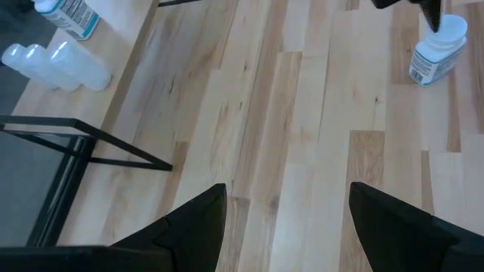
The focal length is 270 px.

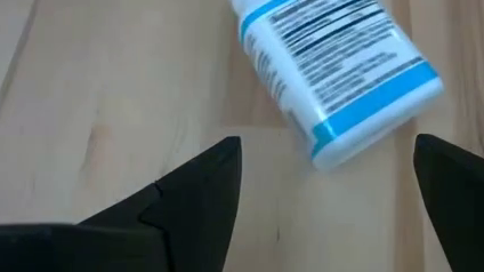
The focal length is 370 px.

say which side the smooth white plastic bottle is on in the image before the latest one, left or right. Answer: left
